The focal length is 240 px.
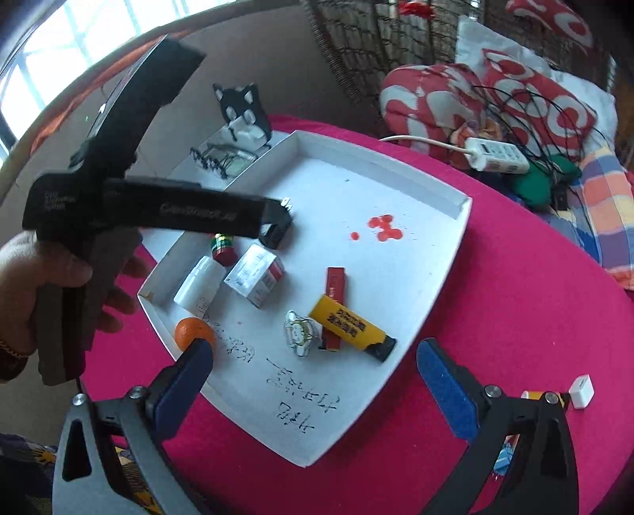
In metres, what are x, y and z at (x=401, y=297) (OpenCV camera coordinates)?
(0.083, 0.029, 0.222)

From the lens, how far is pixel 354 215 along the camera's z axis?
0.27 meters

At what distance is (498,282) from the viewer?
0.21 meters

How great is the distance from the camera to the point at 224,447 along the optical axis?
17.6 cm

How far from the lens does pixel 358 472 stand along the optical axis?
6.07 inches

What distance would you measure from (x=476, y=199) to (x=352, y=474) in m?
0.34

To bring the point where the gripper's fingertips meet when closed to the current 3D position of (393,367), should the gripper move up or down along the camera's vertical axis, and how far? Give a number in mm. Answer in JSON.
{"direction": "down", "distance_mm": 37}

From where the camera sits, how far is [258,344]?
0.22 m

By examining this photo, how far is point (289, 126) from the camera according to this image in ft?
1.25

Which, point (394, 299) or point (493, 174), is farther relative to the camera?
point (493, 174)

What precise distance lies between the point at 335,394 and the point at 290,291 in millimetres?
108

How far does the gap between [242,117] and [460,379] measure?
40.4cm

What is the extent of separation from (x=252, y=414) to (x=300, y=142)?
339 mm

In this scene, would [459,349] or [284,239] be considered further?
[284,239]

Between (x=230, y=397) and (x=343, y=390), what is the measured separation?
4.08 inches

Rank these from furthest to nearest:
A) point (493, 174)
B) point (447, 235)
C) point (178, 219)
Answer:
point (493, 174)
point (447, 235)
point (178, 219)

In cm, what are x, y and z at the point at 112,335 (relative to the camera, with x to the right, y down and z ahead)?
(-28.6, 9.7, 24.6)

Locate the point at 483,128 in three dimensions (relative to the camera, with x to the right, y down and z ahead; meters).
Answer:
(0.330, -0.272, 0.335)

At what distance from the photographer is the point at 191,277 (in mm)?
229

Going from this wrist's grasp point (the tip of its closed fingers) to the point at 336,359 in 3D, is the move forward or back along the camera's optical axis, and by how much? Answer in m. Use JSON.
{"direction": "forward", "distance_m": 0.076}

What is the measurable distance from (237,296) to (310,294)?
0.08m

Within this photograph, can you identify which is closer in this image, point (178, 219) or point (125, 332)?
point (178, 219)

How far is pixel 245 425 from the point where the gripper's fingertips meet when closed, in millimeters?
109

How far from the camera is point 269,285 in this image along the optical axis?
23.5 cm

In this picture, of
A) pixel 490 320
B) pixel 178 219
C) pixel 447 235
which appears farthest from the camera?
pixel 447 235

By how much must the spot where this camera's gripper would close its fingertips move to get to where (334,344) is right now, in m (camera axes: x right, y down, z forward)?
(0.016, 0.030, 0.071)

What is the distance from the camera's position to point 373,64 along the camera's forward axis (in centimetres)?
34.9
